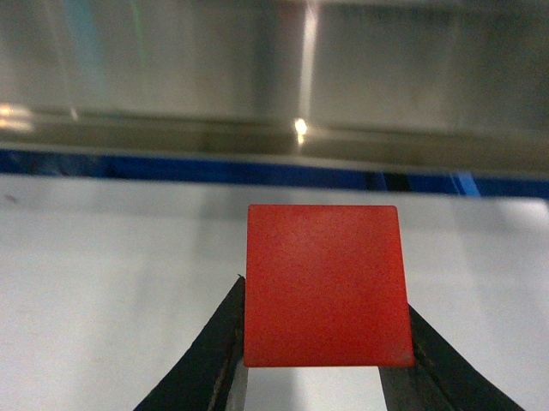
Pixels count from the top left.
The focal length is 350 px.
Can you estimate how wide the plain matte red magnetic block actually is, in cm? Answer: ~3.5 centimetres
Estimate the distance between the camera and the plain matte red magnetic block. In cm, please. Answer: ~7.5 centimetres
